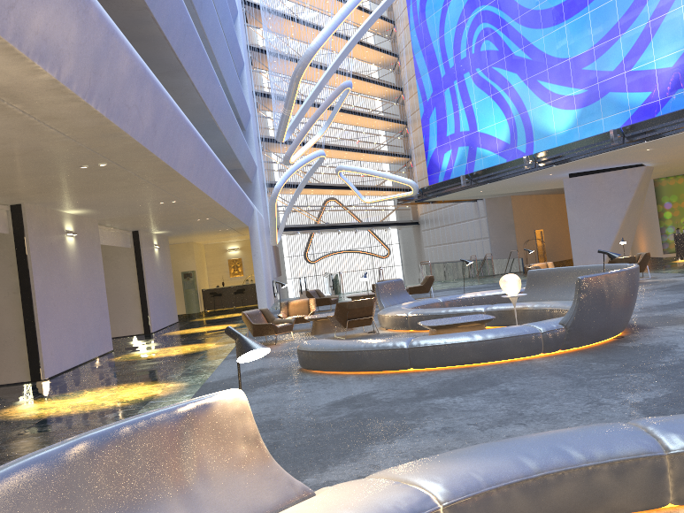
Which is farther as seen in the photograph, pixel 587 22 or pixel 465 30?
pixel 465 30

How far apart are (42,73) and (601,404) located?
568 cm

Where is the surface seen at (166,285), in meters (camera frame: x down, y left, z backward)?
(1.09, 6.63, -29.45)

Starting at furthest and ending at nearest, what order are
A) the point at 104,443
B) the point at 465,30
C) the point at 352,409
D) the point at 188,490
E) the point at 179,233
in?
the point at 465,30 > the point at 179,233 > the point at 352,409 > the point at 188,490 > the point at 104,443

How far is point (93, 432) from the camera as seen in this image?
316 centimetres

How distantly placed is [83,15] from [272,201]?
2509 cm

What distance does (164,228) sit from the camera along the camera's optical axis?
87.4 ft

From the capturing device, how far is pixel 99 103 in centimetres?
816

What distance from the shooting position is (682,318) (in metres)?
12.7

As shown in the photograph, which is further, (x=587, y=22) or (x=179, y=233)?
(x=179, y=233)

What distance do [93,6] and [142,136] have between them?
11.0 ft

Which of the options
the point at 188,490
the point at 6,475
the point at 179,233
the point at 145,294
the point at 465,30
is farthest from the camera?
the point at 465,30

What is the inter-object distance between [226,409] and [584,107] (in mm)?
27735

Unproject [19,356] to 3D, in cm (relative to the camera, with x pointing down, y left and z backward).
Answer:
(192, 620, -1487)

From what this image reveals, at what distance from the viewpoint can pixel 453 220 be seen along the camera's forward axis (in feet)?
171

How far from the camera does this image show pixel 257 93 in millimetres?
44047

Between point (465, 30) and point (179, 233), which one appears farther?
point (465, 30)

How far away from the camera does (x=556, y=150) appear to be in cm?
2835

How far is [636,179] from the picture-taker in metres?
32.1

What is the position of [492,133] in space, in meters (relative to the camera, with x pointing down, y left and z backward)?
(-5.44, -6.67, -35.12)

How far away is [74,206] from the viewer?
54.6 feet

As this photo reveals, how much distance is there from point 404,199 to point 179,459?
123ft

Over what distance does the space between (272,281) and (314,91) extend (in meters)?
13.2
